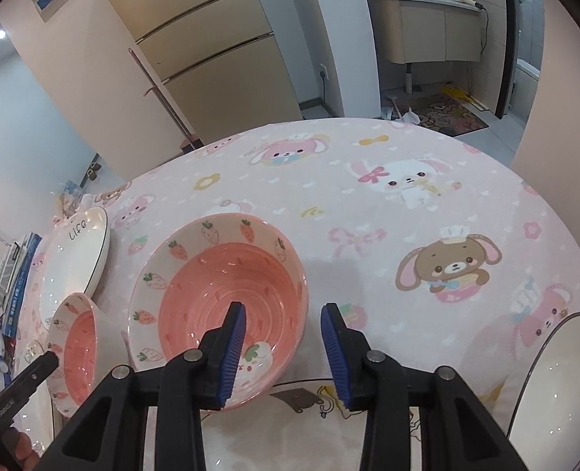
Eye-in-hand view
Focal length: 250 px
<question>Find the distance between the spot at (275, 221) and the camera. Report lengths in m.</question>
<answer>0.220m</answer>
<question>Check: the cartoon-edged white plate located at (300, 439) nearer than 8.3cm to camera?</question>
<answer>No</answer>
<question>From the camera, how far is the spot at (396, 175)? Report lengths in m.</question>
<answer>0.214m</answer>
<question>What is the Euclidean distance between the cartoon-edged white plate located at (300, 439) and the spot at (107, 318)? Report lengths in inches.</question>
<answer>7.3in</answer>
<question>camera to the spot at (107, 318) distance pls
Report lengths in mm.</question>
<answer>165mm</answer>
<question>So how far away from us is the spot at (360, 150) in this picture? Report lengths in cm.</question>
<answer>24.2cm</answer>
